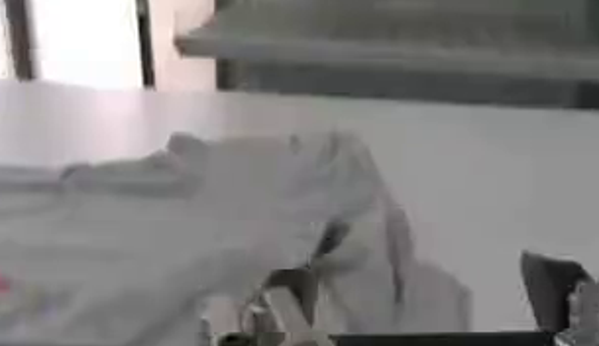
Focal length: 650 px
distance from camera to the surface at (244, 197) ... 518 mm
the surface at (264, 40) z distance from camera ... 1308 mm
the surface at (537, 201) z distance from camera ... 508 mm
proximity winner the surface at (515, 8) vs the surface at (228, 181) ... The surface at (228, 181)
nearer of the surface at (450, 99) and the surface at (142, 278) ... The surface at (142, 278)
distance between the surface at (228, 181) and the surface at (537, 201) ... 249 mm
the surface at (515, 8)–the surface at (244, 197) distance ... 1232 mm
